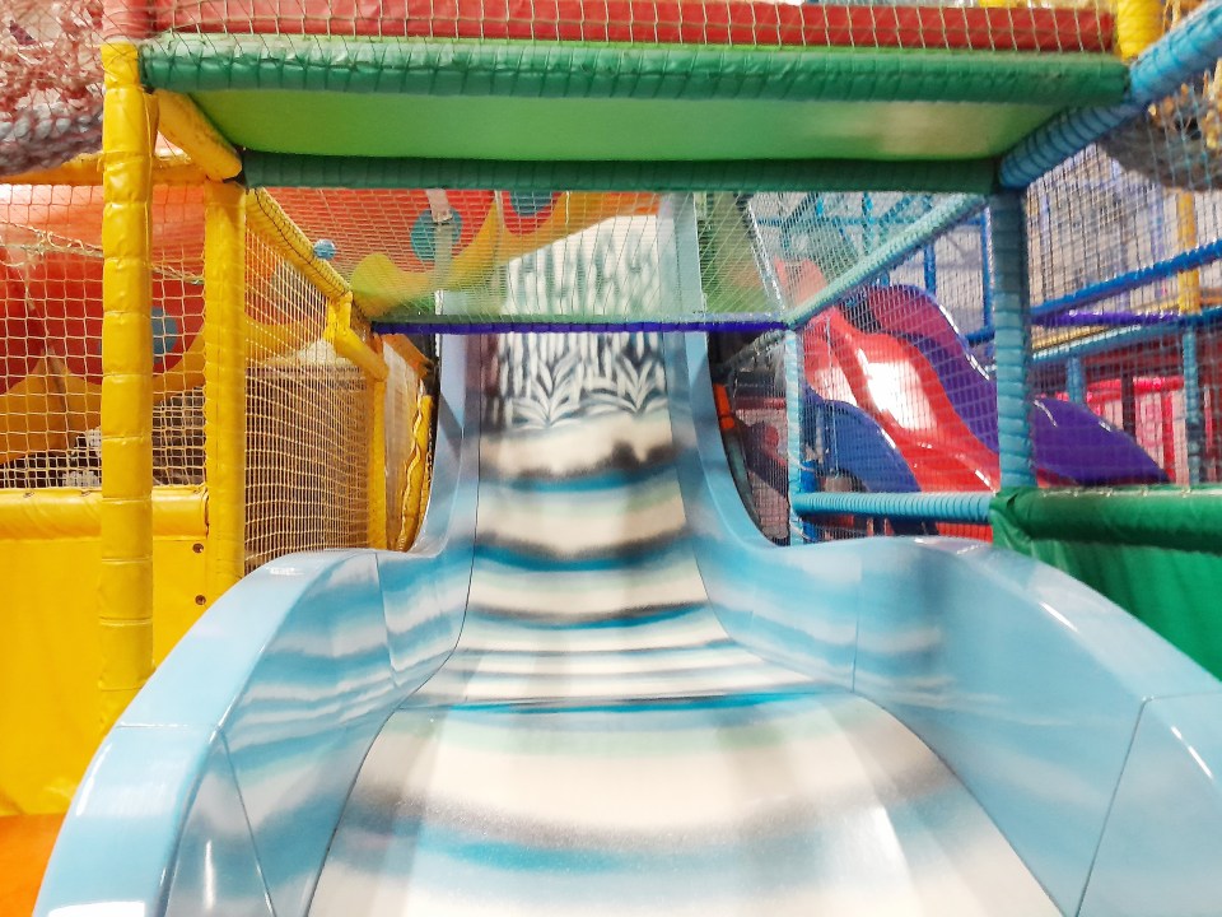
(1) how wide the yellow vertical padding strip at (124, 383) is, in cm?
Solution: 9 cm
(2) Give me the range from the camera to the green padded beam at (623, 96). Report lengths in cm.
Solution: 194 cm
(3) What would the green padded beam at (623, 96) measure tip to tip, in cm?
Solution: 191 cm
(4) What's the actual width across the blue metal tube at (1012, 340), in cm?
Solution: 9 cm
